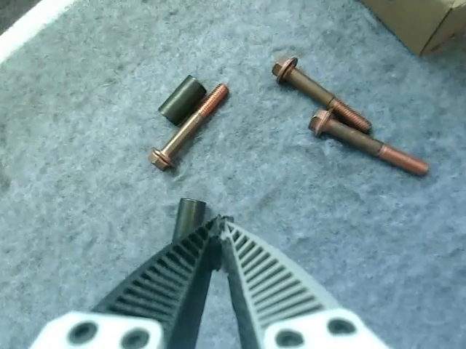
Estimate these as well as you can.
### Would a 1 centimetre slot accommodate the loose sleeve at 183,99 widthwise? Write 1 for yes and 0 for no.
0

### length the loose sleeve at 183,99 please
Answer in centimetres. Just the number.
3.5

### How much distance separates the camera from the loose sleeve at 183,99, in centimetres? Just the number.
23.0

